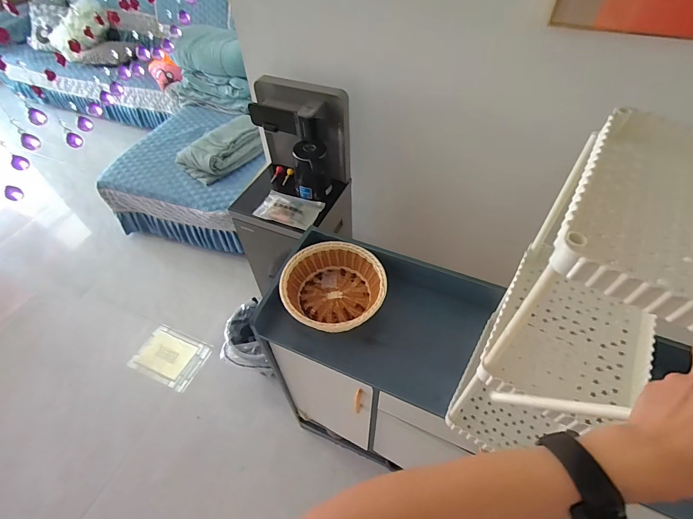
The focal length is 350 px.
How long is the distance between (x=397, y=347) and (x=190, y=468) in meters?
1.223

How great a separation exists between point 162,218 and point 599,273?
2321 millimetres

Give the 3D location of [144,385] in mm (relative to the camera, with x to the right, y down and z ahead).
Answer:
(-941, 590, 1648)

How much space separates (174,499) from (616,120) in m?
1.830

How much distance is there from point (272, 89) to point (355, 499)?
1236 mm

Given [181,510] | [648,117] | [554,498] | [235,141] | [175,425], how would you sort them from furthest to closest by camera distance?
[235,141]
[175,425]
[181,510]
[648,117]
[554,498]

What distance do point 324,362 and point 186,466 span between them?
1118 millimetres

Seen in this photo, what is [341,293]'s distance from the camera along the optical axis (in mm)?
879

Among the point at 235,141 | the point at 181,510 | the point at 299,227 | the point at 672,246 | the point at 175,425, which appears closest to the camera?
the point at 672,246

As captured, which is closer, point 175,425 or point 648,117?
point 648,117

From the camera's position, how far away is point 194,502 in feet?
4.606

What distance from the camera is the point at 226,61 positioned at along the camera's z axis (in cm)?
229.8

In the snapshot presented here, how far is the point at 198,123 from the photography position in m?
2.472

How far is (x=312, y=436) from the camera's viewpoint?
1.462 metres

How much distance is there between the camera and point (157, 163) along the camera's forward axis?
85.79 inches

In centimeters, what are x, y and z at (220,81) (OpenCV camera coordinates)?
(-85.3, -120.6, 241.0)

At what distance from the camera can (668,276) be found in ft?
1.029

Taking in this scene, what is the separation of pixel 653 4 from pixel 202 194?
6.094ft

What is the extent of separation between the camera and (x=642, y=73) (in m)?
1.017

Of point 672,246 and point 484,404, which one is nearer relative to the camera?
point 672,246

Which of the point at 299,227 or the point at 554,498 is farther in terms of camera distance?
the point at 299,227

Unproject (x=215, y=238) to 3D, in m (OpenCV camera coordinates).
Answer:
(-0.783, -0.123, 2.118)

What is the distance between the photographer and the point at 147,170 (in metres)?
2.133
